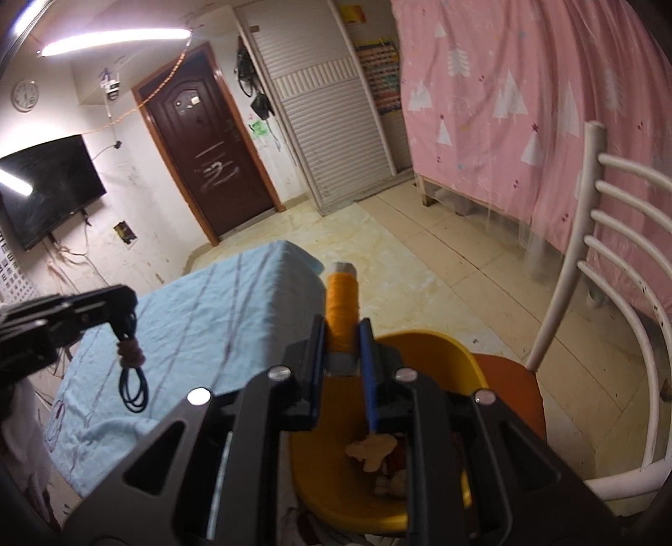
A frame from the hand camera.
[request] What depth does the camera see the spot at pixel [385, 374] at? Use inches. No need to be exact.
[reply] About 3 inches
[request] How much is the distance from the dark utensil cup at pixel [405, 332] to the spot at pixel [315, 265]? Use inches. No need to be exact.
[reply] This photo doesn't show any dark utensil cup.
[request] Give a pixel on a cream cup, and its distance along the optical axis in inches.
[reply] There isn't a cream cup in this view.
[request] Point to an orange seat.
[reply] [510, 391]
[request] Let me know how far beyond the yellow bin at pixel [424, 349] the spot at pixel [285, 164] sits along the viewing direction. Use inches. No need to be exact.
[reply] About 85 inches
